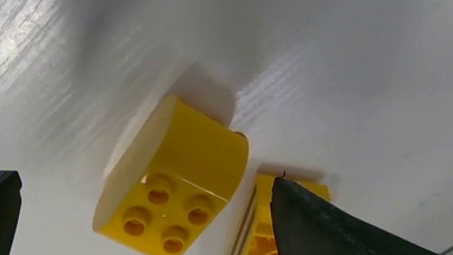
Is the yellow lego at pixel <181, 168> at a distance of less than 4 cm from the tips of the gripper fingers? yes
